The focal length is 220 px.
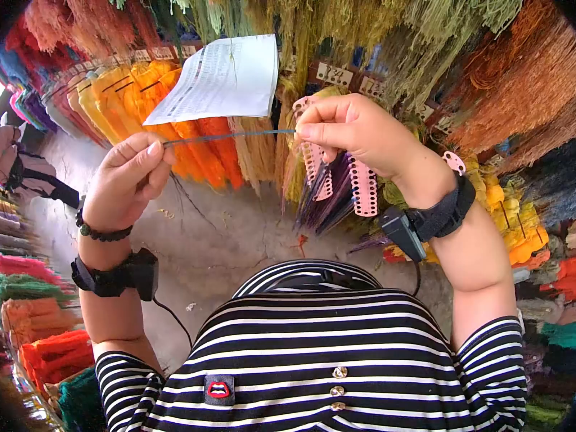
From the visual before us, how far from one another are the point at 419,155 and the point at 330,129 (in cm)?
8.8

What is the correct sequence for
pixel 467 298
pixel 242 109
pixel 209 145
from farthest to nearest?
pixel 209 145 → pixel 242 109 → pixel 467 298

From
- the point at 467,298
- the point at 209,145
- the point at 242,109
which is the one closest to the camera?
the point at 467,298

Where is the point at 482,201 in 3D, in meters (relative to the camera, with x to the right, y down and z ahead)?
(0.436, -0.035, 0.355)

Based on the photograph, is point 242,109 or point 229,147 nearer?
point 242,109

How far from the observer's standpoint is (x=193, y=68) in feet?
1.27

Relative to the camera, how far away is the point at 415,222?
0.690 feet

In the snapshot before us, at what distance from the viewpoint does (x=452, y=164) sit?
35.7 cm

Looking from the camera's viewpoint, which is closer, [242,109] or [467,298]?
[467,298]

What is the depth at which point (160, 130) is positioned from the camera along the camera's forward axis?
1.948ft

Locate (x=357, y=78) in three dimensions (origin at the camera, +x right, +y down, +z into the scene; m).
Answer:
(0.149, -0.300, 0.397)

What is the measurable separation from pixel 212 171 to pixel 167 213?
0.89 m

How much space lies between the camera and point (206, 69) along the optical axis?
391 millimetres

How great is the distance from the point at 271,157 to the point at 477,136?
0.63 m

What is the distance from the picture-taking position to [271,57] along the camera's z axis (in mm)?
393

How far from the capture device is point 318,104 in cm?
20.1

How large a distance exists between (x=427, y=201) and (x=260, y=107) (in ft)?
0.88

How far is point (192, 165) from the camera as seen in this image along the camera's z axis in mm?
803

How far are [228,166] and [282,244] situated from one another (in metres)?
0.69

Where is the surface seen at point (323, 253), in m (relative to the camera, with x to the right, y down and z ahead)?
(0.223, 0.238, 1.392)

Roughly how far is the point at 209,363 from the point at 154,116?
0.37 meters

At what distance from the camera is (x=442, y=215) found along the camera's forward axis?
18.3 centimetres
